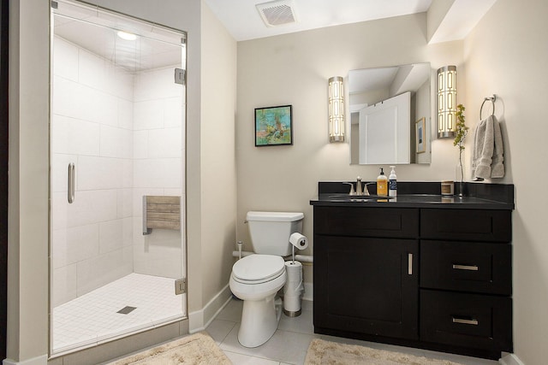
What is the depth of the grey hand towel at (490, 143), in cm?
143.8
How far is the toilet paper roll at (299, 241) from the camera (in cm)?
189.2
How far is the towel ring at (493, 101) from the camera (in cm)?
152.9
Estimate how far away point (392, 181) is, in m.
1.873
